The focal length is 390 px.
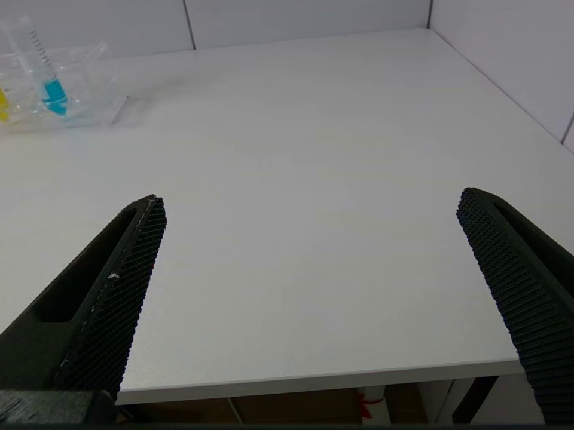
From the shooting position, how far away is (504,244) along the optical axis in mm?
97

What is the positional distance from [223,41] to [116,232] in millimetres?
682

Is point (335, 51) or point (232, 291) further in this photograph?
point (335, 51)

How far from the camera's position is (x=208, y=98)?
544mm

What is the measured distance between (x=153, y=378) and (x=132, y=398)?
0.84 inches

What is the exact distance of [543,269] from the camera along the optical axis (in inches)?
3.32

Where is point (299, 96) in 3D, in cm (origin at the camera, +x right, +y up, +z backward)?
(1.6, 16.0, -52.8)

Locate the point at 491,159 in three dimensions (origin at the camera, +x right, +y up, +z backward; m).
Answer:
(0.206, 0.056, -0.394)

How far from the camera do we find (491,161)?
0.39 m

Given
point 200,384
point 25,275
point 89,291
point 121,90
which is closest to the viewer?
point 89,291

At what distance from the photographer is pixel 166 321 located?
28.0 centimetres

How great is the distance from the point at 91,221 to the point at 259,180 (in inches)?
6.46

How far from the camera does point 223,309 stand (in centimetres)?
28.5

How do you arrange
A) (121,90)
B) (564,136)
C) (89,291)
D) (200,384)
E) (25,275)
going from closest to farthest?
1. (89,291)
2. (200,384)
3. (25,275)
4. (564,136)
5. (121,90)

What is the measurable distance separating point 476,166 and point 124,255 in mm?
379

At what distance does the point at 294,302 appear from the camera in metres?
0.28

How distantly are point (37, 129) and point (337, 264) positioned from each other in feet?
1.41

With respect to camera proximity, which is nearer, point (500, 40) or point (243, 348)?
point (243, 348)

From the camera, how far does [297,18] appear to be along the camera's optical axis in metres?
0.68

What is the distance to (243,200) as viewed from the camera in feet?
1.22

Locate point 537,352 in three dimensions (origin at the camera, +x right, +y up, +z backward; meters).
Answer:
(0.054, -0.029, -0.083)

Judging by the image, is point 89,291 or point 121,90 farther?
point 121,90

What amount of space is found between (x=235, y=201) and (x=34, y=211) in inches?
7.75
